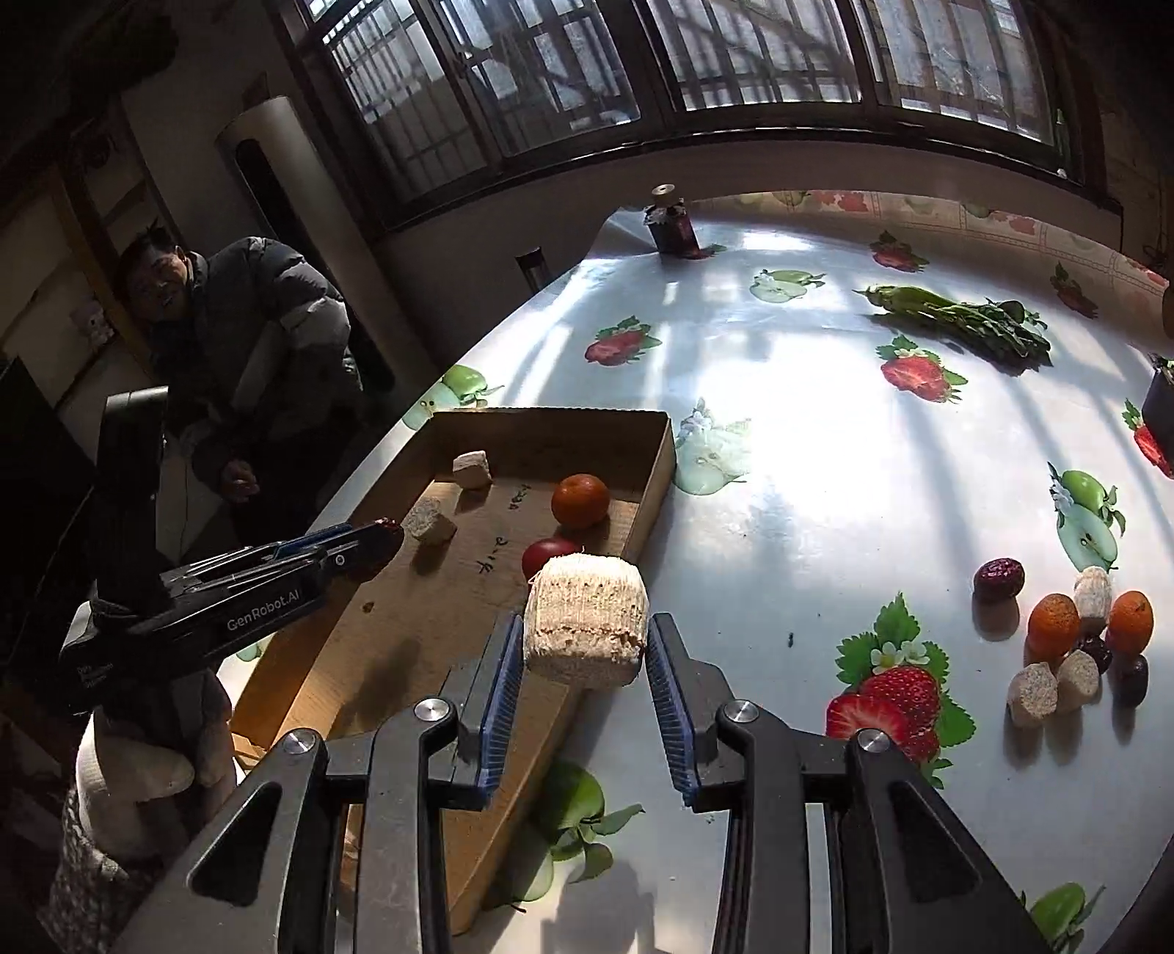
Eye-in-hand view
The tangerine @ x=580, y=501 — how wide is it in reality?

3.4 cm

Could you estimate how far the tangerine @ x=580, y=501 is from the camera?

25.0 cm

